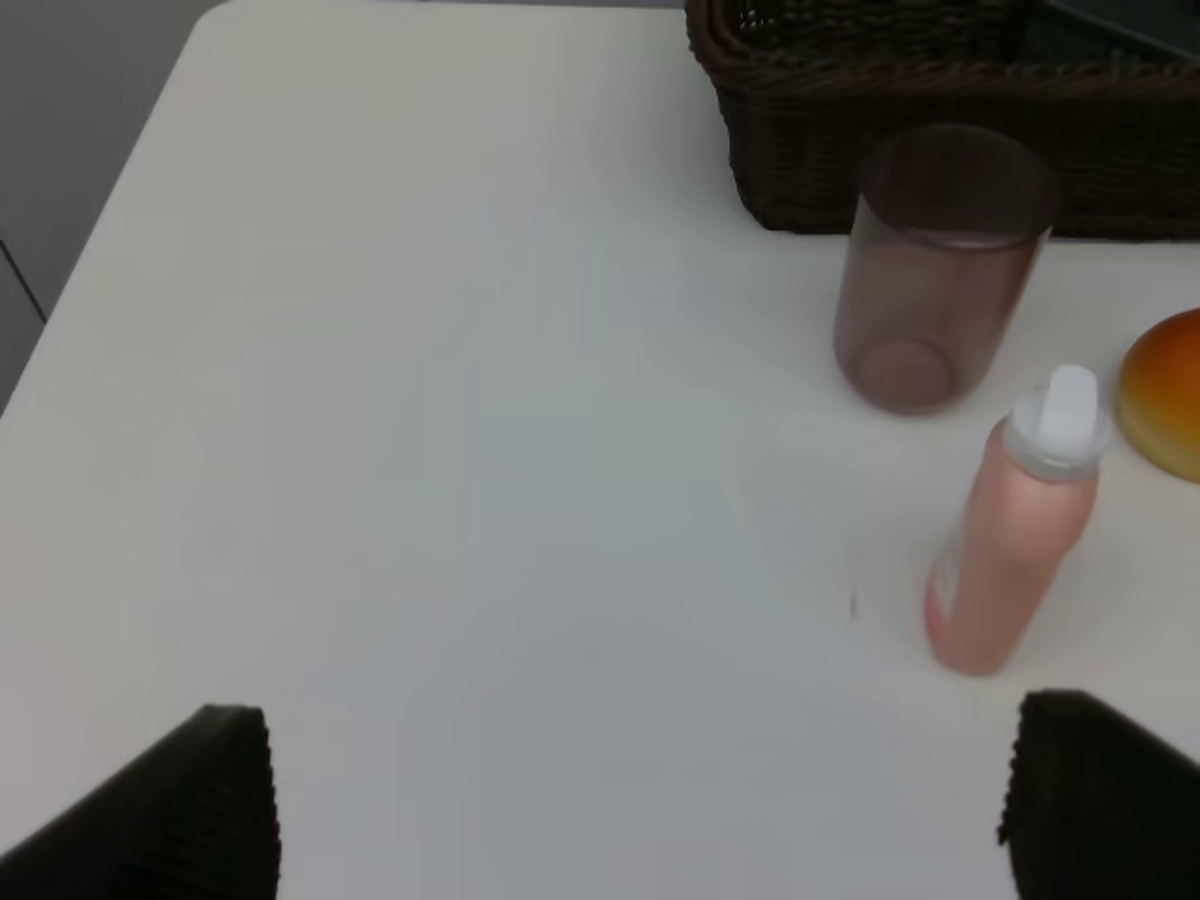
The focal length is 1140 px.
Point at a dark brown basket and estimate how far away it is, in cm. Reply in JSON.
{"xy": [818, 79], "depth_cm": 45.1}
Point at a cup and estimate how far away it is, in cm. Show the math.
Pixel: (957, 201)
Edge pixels: (869, 399), (988, 130)
Apparent size = √((988 - 869)² + (399 - 130)²) = 294 px
Real size ≈ 11.1 cm
Depth = focal length · real size / apparent size = 1140 · 11.1 / 294 = 43.0 cm
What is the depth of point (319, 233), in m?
0.537
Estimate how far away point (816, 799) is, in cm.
37.7
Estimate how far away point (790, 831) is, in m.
0.371
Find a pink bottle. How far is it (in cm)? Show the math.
Pixel: (1032, 501)
Edge pixels: (969, 498), (1075, 542)
Apparent size = √((1075 - 969)² + (542 - 498)²) = 115 px
Real size ≈ 3.3 cm
Depth = focal length · real size / apparent size = 1140 · 3.3 / 115 = 32.7 cm
